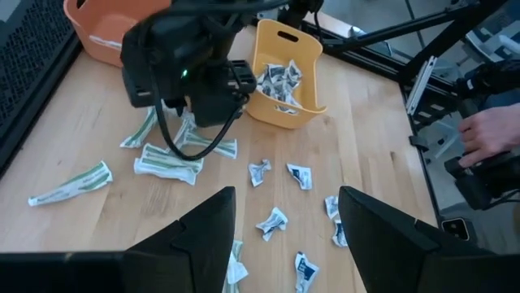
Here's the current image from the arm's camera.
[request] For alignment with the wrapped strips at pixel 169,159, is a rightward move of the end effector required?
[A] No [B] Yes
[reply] [A] No
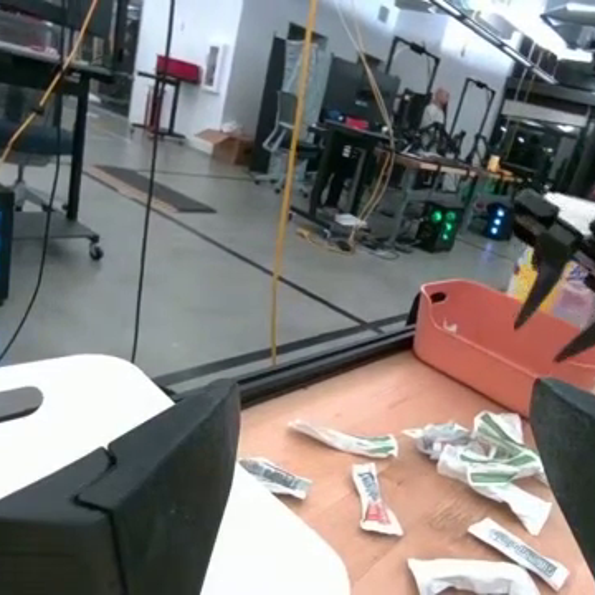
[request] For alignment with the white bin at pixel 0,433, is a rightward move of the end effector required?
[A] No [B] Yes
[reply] [A] No
